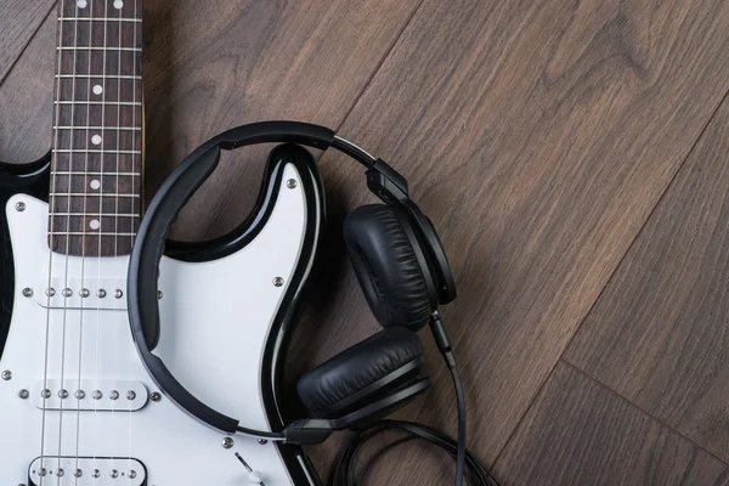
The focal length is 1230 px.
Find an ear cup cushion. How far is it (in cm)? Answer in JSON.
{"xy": [386, 266], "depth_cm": 72.9}
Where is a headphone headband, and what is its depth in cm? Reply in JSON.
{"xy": [187, 190], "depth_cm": 72.7}
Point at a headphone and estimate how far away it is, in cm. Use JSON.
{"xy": [376, 263], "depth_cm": 73.5}
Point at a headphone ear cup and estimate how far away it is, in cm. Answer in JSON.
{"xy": [362, 373], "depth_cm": 71.0}
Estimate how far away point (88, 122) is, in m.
0.773
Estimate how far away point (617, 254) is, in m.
0.823
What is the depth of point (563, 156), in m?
0.827
